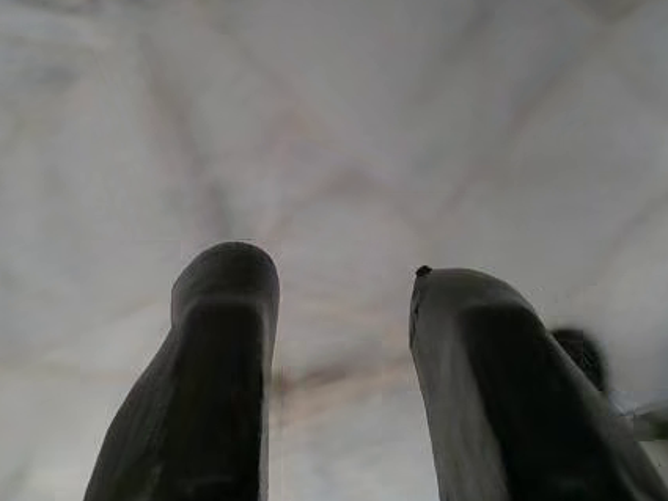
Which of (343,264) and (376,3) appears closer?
(343,264)

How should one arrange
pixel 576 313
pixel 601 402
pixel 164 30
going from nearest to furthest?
pixel 601 402 → pixel 576 313 → pixel 164 30

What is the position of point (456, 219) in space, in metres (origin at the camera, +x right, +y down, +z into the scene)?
(0.125, -0.033, 0.667)

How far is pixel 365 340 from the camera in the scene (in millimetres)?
666

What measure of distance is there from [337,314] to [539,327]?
0.60 meters

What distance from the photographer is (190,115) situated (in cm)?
72.5

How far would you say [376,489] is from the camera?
2.147 ft

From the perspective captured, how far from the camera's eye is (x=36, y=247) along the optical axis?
0.74 meters

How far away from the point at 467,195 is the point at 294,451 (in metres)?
0.32

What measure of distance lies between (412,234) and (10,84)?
0.53 meters

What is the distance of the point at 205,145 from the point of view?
28.17 inches

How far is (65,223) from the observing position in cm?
74.1

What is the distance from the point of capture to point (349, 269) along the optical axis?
0.67 m

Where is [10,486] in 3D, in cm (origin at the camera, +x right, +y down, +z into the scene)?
(-38.1, 27.8, 73.9)

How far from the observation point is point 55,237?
0.74 metres

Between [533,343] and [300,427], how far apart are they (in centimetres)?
62.0

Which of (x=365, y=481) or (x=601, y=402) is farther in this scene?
(x=365, y=481)

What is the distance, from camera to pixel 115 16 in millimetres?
755

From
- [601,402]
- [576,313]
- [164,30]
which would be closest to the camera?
[601,402]

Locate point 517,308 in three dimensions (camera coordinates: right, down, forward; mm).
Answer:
(22, 7, 80)

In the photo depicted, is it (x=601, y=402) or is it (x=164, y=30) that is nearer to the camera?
(x=601, y=402)

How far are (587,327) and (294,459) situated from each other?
319 millimetres

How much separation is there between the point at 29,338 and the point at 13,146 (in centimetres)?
23.6
